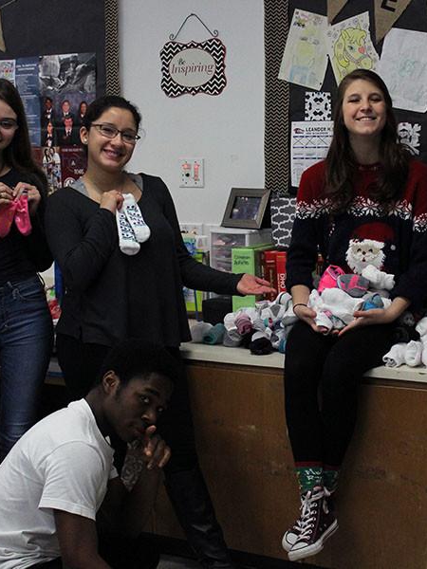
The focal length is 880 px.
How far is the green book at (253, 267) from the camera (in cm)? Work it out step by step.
Endpoints: (251, 246), (251, 307)
Physical size ~ 20.3 cm
Size in the image = 307 - 246 = 61 px
Distance = focal length * physical size / size in the image = 880 * 20.3 / 61 = 292.9 cm
